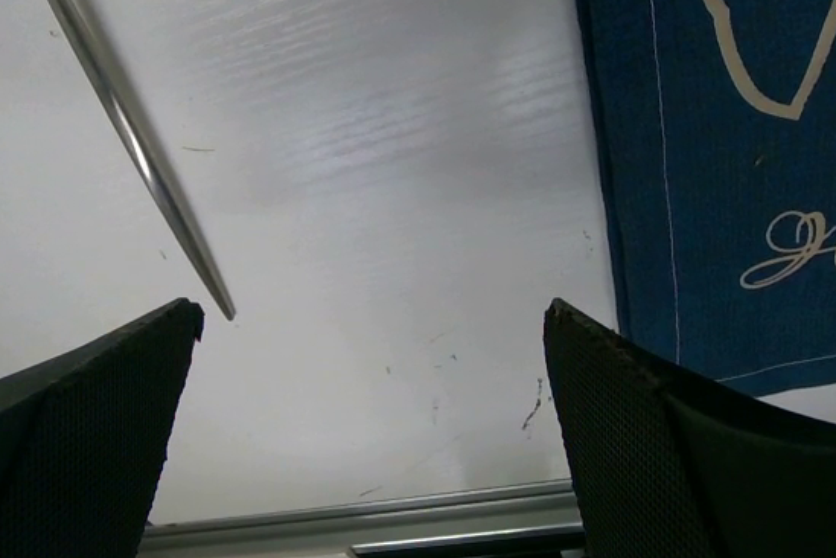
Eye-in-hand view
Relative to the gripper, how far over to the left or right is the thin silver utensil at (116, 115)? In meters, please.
Left 0.089 metres.
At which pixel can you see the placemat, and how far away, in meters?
(725, 99), 0.189 metres
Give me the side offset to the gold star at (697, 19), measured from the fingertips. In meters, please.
I can't see the gold star here.
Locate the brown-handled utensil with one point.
The camera can't see the brown-handled utensil from here.
